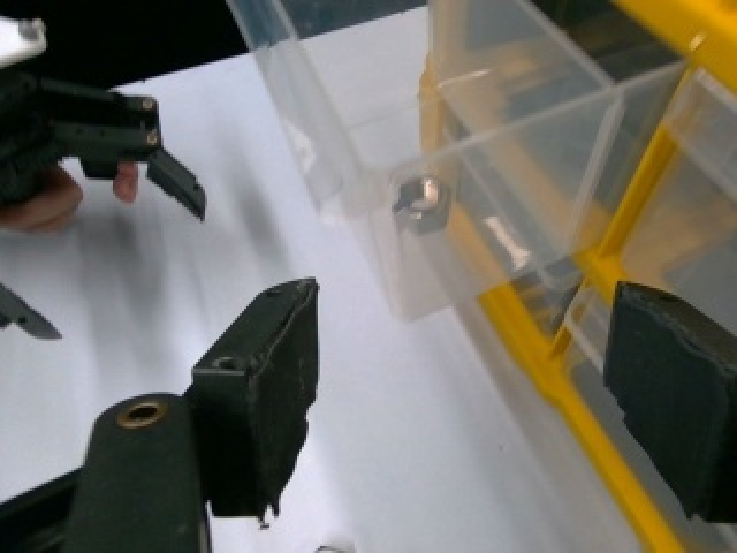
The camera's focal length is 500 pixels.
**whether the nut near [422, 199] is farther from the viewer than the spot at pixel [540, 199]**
no

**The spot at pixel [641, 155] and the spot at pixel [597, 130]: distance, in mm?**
25

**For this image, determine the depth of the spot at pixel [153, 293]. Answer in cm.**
34.4

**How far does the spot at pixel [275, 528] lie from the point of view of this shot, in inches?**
10.2

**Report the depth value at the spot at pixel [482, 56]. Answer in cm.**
18.4

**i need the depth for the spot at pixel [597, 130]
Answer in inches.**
5.0

